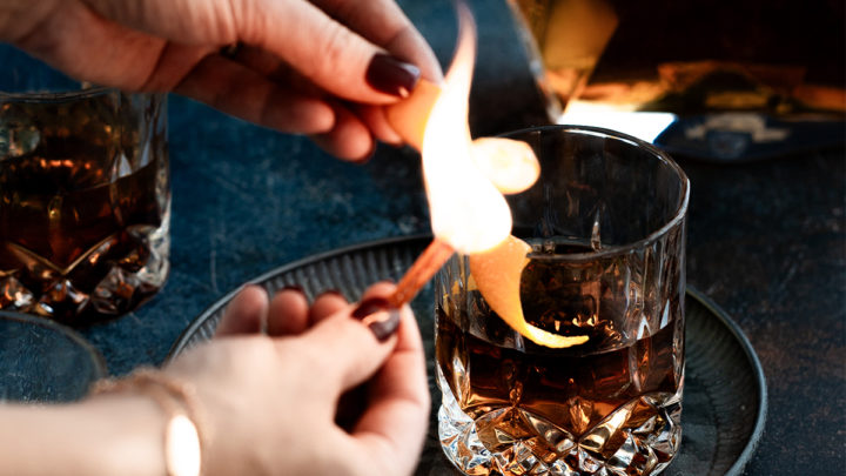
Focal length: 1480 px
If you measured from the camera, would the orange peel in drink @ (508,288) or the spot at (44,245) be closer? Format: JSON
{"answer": "orange peel in drink @ (508,288)"}
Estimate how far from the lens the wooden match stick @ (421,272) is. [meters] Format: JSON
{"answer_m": 0.451}
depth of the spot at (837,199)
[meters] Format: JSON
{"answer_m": 0.683}
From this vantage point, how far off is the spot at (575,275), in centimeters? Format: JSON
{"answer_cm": 46.9}
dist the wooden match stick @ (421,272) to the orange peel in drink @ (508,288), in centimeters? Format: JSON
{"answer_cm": 4.5}
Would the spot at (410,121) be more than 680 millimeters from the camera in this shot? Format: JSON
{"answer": false}
